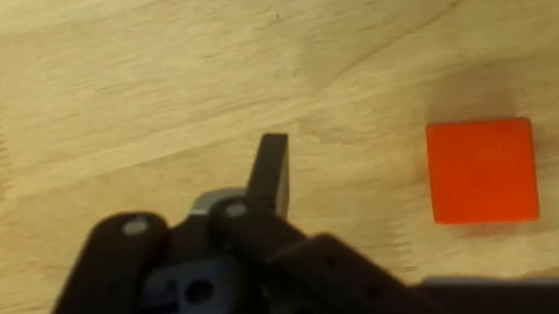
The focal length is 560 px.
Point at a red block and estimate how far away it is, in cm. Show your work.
Pixel: (483, 172)
Edges: (428, 176), (535, 168)
Size in pixels = sqrt((535 - 428)^2 + (176 - 168)^2) = 107 px
Real size: about 3.3 cm
Depth = focal length * real size / size in pixels = 560 * 3.3 / 107 = 17.3 cm
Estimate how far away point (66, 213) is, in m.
0.234
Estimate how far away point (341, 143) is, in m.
0.216
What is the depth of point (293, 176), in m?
0.218
